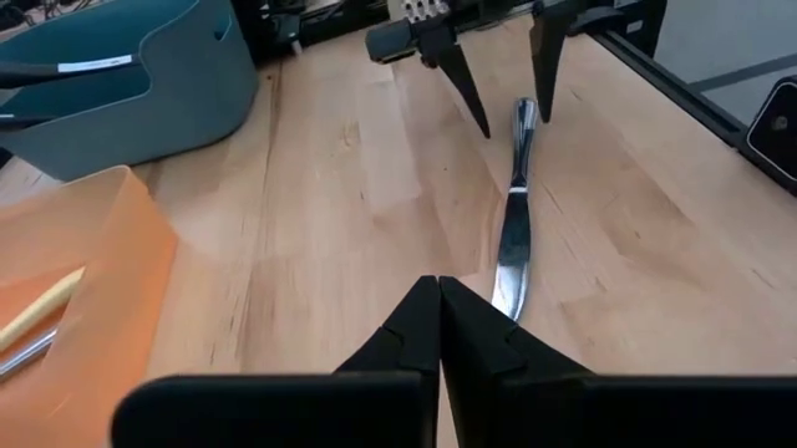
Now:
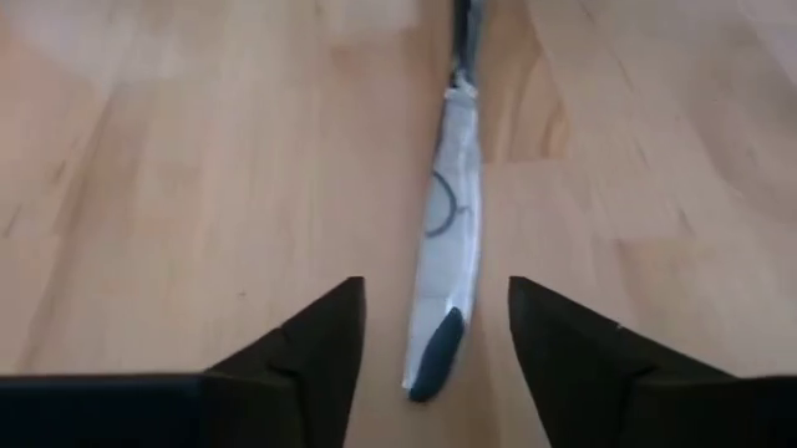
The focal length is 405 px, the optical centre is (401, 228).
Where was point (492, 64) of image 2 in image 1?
[470, 209]
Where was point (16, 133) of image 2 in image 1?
[204, 304]
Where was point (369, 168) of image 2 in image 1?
[407, 288]
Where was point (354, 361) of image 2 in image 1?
on the gripper
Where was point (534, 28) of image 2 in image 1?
[493, 181]
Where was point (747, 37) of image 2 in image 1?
[627, 160]
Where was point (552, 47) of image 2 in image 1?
[506, 192]
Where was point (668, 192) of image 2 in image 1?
[587, 268]
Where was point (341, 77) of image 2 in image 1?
[382, 236]
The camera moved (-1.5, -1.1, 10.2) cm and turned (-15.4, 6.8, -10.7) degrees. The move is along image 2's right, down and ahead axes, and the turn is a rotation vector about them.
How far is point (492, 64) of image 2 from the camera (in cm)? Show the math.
In image 1: (470, 209)
Lens distortion: small
Without the rotation = (470, 209) rotated by (15.4, -6.8, 10.7) degrees = (436, 107)
Parallax in x = 436 - 492 = -56 px
Pixels from centre = 436 - 401 = 35 px
Depth = (focal length × move right - pixels from centre × move ahead) / parallax = (405 × (-1.5) - 35 × 10.2) / (-56) = (-607.5 - 357) / (-56) = -964.5 / (-56) = 17.2 cm
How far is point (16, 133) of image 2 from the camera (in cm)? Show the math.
In image 1: (204, 304)
Lens distortion: small
Without the rotation = (204, 304) rotated by (15.4, -6.8, 10.7) degrees = (140, 151)
Parallax in x = 140 - 16 = 124 px
Pixels from centre = 140 - 401 = -261 px
Depth = (focal length × move right - pixels from centre × move ahead) / parallax = (405 × (-1.5) - (-261) × 10.2) / 124 = (-607.5 - (-2662.2)) / 124 = 2054.7 / 124 = 16.6 cm
